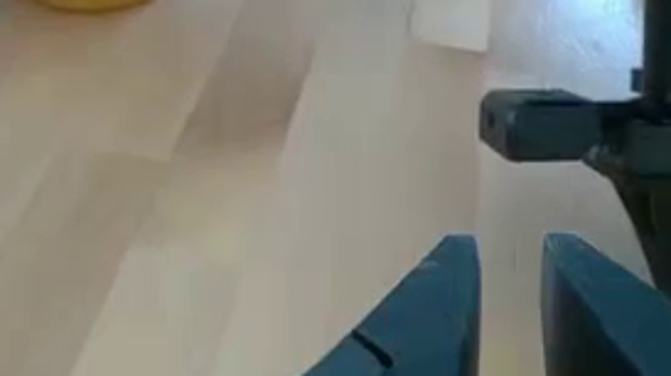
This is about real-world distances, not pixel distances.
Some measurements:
(1) Kindly provide the distance between the spot at (x=256, y=79) and the spot at (x=141, y=202).
Solution: About 9.7 centimetres
(2) Depth of the spot at (x=271, y=43) from the viewer?
Solution: About 43.6 centimetres
(3) Estimate the camera's range to the spot at (x=591, y=38).
Solution: About 46.4 centimetres
(4) If I'm looking through this camera, how far away is the spot at (x=448, y=97)?
Solution: About 41.7 centimetres
